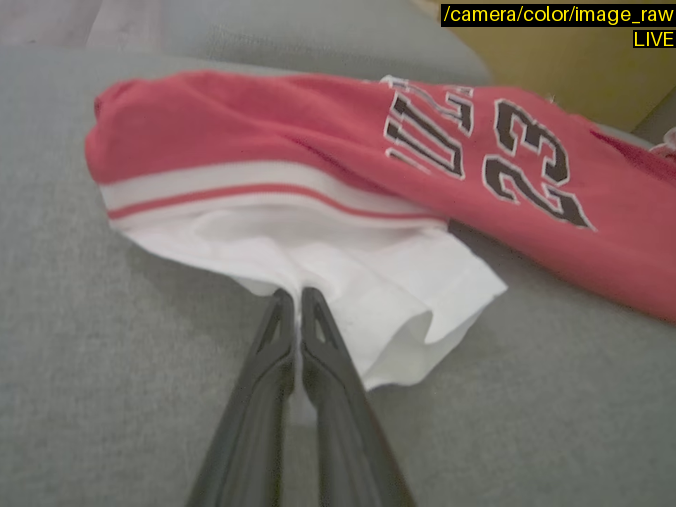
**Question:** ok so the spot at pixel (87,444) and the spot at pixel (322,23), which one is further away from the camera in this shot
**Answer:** the spot at pixel (322,23)

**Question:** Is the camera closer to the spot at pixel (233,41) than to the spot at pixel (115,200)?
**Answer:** nope

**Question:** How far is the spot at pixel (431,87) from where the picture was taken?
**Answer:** around 22.1 cm

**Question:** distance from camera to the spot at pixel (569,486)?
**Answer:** around 12.7 cm

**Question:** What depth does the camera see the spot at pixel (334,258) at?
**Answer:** around 13.6 cm

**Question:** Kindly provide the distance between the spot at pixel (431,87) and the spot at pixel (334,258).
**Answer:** around 14.6 cm

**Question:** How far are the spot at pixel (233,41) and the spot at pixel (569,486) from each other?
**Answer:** around 54.8 cm

